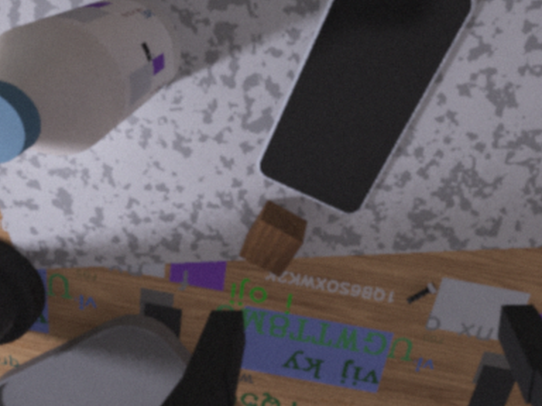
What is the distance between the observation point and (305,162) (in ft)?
1.282

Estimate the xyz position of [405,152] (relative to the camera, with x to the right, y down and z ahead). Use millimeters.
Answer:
(88, -33, 386)

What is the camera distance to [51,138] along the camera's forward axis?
267mm

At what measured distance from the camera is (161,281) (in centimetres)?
45.8

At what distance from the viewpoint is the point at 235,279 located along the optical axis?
448 mm

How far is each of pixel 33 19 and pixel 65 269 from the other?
18.2cm

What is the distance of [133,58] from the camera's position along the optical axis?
0.308m

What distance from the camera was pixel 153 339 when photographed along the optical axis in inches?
18.89

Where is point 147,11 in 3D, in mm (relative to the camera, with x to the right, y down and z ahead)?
(-70, -109, 353)

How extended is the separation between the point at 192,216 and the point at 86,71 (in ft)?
0.574

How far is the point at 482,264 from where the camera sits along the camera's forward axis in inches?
16.26

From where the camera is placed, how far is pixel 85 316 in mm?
483

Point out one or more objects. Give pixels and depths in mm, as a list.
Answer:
- phone [363, 81]: 362 mm
- bolt [422, 292]: 424 mm
- bottle [65, 79]: 263 mm
- tray [110, 401]: 515 mm
- cube [274, 238]: 391 mm
